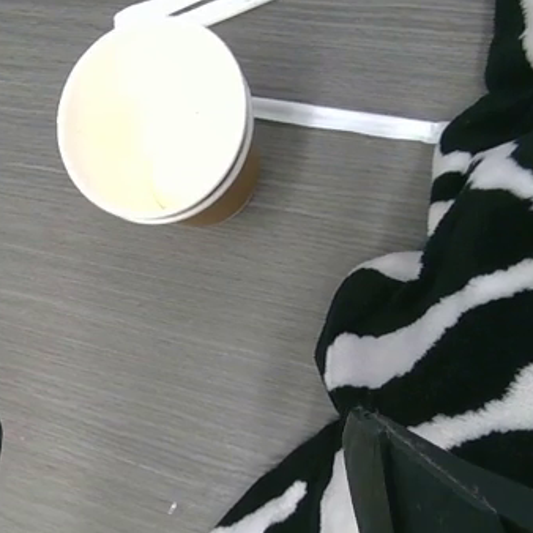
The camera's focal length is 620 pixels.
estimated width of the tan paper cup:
8.9 cm
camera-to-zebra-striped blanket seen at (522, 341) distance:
20.1 cm
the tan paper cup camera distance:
26.7 cm
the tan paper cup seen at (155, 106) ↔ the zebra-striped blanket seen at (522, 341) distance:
17.4 cm
